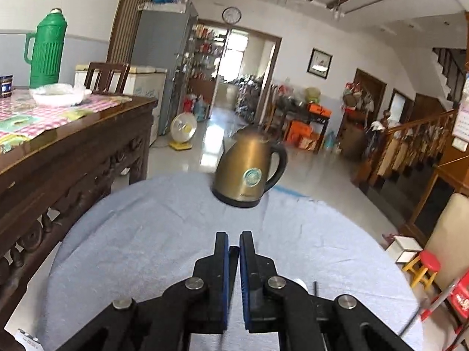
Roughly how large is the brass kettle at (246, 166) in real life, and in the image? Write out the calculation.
Physical span ≈ 21.9 cm
Edge pixels: (224, 202), (265, 137)
Apparent span = sqrt((265 - 224)^2 + (202 - 137)^2) = 77 px
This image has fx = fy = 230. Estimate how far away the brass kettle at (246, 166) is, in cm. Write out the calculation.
Distance from the camera = focal length * physical span / apparent span = 230 * 21.9 / 77 = 65.4 cm
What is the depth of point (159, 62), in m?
2.48
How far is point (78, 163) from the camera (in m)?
0.41
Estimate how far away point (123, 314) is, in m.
0.06
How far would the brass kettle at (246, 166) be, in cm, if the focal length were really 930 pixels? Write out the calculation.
Distance from the camera = focal length * physical span / apparent span = 930 * 21.9 / 77 = 264.5 cm
